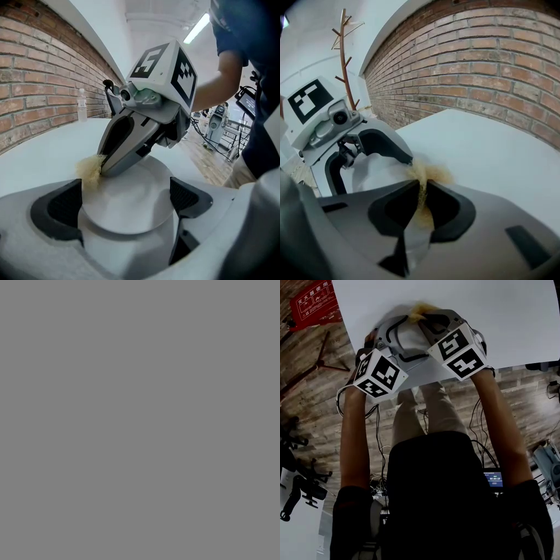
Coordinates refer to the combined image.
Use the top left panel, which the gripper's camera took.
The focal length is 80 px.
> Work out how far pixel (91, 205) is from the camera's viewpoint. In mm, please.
77 mm
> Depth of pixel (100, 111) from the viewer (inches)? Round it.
34 in
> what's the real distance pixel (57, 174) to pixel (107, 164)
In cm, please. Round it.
11 cm
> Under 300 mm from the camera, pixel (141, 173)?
Yep
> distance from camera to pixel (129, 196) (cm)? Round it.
10 cm
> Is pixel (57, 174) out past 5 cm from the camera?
Yep
